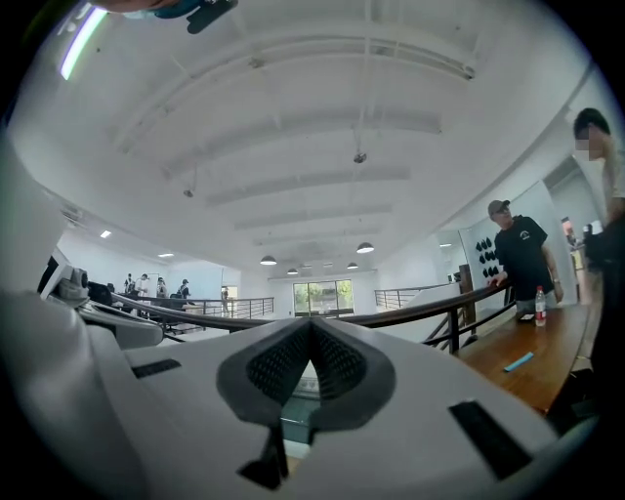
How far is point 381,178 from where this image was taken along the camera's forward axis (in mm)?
3215

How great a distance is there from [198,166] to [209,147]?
0.58 metres

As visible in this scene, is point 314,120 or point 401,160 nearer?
point 314,120

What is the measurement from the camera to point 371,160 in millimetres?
2738

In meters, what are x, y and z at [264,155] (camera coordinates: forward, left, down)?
(2.490, 0.965, -1.754)

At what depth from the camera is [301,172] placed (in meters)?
3.03

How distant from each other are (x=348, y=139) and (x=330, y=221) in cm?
275.3

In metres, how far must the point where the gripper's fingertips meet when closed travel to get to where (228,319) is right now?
0.99

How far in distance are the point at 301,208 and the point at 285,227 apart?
3.274 feet

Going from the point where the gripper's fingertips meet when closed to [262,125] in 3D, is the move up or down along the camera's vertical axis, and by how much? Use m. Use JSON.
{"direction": "up", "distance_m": 1.977}

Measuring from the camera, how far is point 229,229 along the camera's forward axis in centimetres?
484.7

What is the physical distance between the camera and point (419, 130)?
5.748 feet

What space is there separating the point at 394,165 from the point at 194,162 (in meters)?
4.22

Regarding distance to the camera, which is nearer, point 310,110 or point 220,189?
point 310,110

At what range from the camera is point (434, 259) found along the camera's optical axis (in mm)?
2955

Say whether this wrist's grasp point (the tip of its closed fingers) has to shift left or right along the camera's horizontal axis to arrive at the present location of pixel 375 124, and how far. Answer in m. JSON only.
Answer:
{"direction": "right", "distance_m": 0.997}

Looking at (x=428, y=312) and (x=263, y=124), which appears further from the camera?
(x=263, y=124)

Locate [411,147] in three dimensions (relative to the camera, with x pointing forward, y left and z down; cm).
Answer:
(230.8, -196.2, -199.1)

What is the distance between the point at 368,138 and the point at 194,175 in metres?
3.61

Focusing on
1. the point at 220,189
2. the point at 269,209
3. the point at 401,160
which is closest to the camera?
the point at 401,160

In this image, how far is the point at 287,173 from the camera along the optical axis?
3018 millimetres

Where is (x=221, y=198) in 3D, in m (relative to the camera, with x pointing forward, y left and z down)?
(3.459, 2.496, -1.287)

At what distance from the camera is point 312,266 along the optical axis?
689.7cm

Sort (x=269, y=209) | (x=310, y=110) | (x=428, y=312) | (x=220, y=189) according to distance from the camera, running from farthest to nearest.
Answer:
(x=269, y=209)
(x=220, y=189)
(x=310, y=110)
(x=428, y=312)

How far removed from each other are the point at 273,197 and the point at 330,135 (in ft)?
7.05

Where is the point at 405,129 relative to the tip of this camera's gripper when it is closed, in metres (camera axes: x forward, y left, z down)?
(1.714, -1.533, -2.010)

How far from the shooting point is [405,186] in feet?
11.11
